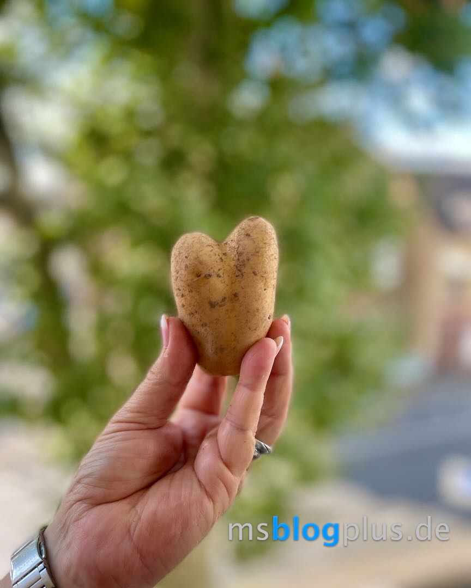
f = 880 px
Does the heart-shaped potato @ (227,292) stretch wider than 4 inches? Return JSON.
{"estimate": false}
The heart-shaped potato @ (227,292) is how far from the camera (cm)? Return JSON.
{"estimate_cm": 37.6}
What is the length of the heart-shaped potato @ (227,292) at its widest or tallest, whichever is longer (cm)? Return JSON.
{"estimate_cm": 6.7}
